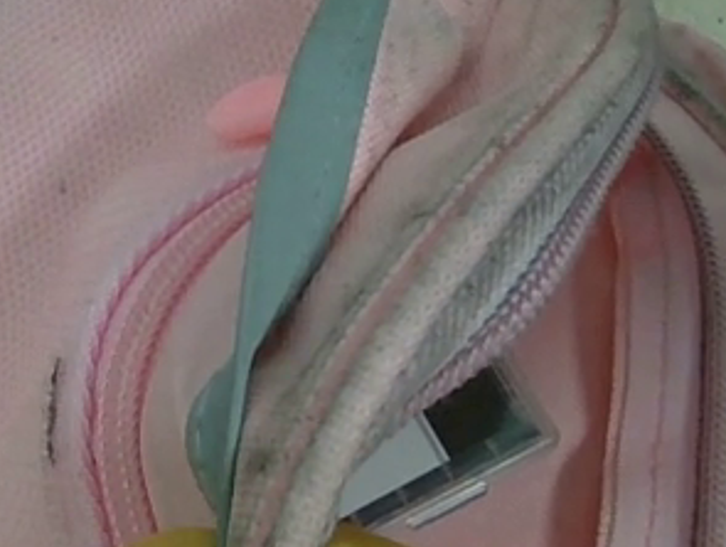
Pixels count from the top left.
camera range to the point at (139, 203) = 6.9 inches
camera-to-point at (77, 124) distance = 7.2 inches
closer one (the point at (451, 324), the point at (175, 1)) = The point at (451, 324)
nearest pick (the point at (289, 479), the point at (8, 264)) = The point at (289, 479)
